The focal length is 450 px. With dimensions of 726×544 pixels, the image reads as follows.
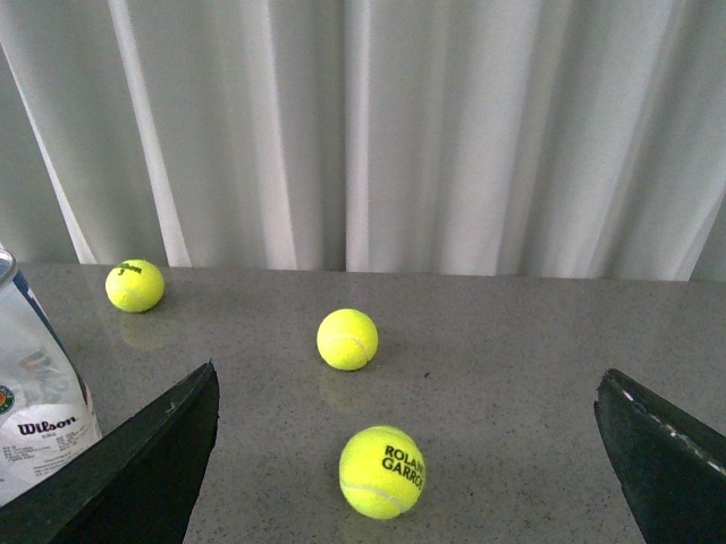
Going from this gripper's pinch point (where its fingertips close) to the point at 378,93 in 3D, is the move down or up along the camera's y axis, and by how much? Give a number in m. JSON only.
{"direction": "up", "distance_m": 0.257}

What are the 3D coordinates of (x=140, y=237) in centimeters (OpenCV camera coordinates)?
(-35.7, -6.4, 71.7)

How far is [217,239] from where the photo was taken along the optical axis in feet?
2.307

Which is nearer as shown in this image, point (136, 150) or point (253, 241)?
point (136, 150)

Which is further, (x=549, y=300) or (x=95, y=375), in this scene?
(x=549, y=300)

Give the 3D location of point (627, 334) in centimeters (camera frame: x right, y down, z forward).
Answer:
(34.2, 7.4, 58.0)

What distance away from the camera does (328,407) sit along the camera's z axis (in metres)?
0.456

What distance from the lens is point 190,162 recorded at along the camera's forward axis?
62.2 cm

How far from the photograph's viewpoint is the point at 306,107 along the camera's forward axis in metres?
0.593

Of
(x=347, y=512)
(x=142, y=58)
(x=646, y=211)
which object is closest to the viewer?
(x=347, y=512)

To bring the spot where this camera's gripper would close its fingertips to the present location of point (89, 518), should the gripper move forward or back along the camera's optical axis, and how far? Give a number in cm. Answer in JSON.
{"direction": "back", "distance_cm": 3.9}

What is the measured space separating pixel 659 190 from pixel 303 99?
535 millimetres

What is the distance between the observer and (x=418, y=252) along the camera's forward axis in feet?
2.399

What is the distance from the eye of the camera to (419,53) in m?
0.569

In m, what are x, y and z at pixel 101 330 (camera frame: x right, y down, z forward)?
(-0.329, 0.066, 0.564)

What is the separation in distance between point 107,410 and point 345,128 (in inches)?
17.48

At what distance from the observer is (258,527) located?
345mm

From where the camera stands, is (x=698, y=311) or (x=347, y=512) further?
(x=698, y=311)

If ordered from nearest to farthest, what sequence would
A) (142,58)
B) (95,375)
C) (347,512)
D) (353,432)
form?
1. (347,512)
2. (353,432)
3. (95,375)
4. (142,58)

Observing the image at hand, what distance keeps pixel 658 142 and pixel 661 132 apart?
14mm

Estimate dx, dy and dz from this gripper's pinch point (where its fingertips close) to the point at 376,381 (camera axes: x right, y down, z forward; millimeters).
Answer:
(6, 90, 391)

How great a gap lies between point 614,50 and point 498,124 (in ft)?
0.519

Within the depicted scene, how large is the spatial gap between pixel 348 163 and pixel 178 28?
0.265 meters

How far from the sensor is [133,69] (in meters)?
0.534

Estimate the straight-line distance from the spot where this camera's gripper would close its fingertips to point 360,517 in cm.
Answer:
30.2

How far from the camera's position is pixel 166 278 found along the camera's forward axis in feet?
2.227

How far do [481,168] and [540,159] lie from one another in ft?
0.318
